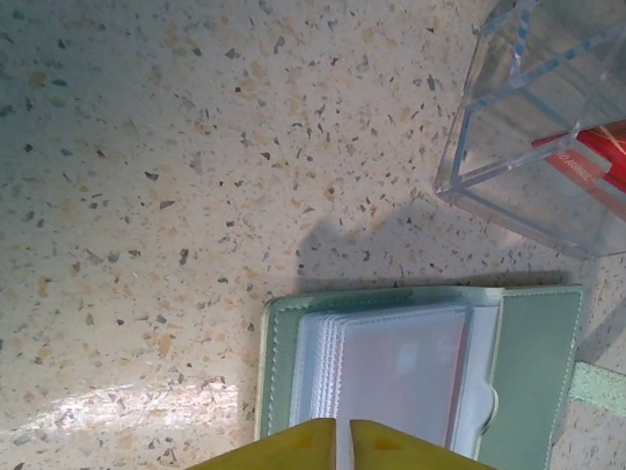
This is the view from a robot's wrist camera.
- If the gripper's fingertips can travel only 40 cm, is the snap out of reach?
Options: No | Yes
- No
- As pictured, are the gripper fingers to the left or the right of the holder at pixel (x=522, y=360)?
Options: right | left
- left
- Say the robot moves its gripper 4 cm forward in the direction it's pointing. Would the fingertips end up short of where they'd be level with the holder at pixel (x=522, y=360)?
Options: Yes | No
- Yes
